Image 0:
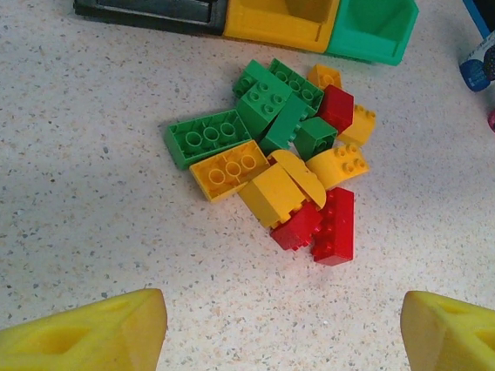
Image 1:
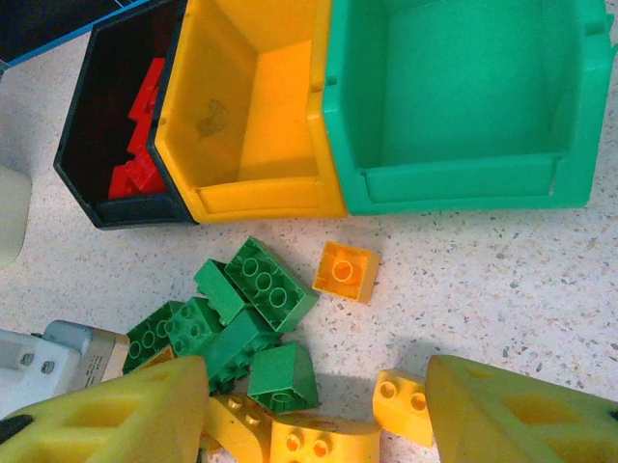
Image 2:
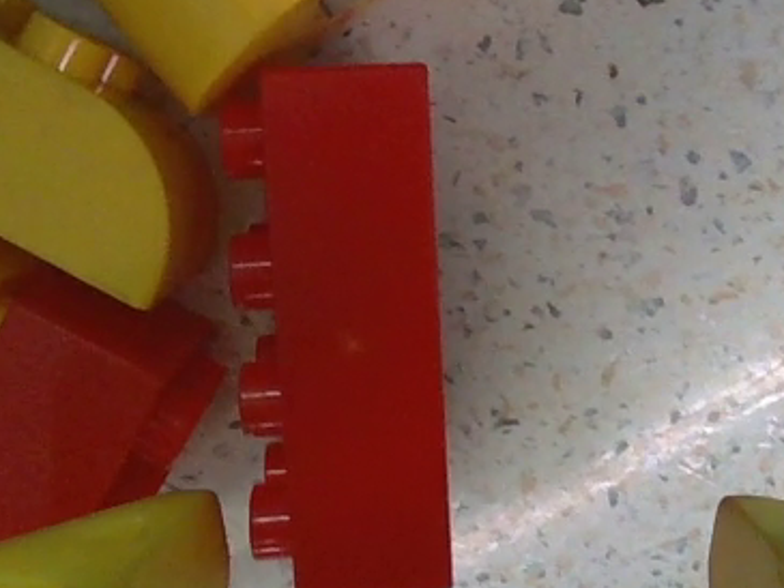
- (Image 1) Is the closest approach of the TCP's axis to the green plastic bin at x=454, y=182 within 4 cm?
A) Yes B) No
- B
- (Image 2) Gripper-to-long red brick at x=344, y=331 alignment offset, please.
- left 1.4 cm and up 1.9 cm
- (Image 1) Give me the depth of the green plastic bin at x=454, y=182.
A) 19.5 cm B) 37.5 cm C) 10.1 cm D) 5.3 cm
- A
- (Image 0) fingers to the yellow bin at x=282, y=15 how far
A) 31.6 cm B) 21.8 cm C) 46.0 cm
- A
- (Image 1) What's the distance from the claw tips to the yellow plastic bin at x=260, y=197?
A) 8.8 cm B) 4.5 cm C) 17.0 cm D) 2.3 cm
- C
